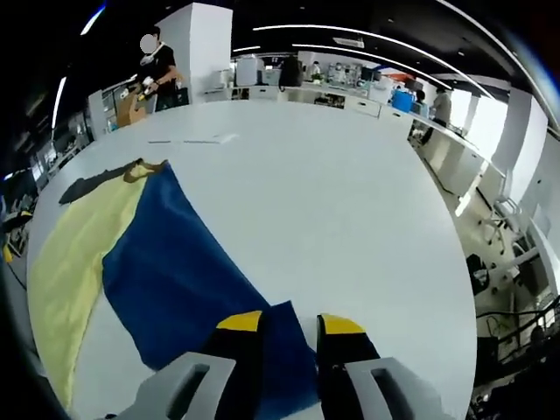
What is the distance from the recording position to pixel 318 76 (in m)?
3.705

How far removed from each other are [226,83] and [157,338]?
8.797ft

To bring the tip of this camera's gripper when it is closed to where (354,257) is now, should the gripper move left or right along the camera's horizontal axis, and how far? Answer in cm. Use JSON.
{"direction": "right", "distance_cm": 5.4}

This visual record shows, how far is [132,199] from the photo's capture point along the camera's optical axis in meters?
0.201

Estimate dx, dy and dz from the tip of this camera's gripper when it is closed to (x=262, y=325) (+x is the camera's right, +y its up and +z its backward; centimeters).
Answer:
(-2.5, 0.3, 4.0)

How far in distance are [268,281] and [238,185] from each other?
5.67 inches

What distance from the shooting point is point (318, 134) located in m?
0.407

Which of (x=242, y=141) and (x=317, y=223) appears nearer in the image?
(x=317, y=223)

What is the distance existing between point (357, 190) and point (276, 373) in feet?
0.783

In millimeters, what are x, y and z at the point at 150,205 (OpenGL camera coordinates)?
(-178, 29, -194)

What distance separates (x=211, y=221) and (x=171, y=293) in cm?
9.2

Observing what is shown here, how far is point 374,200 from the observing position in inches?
9.14

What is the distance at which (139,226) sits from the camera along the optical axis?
169mm

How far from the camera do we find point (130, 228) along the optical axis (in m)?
0.164

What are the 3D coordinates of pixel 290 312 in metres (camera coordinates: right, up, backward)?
(0.003, -0.061, -0.123)

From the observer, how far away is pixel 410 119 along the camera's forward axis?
142.5 centimetres

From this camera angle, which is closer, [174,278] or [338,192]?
[174,278]

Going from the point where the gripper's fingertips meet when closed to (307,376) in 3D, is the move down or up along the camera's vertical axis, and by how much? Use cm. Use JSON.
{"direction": "down", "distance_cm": 3.5}

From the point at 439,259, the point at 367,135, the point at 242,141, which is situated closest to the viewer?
the point at 439,259

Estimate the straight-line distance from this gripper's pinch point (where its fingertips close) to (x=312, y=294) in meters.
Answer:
0.017

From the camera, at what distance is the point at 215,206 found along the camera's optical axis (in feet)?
0.686

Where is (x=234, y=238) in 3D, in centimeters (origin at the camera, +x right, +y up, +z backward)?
(-5.1, -1.1, -17.8)

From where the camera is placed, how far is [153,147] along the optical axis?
14.58 inches

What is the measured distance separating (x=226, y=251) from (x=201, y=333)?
80mm

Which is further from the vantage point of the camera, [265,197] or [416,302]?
[265,197]

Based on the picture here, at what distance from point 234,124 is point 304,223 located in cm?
41.8

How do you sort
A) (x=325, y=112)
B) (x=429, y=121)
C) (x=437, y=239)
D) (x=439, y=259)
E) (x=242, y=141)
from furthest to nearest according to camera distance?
(x=429, y=121) > (x=325, y=112) > (x=242, y=141) > (x=437, y=239) > (x=439, y=259)
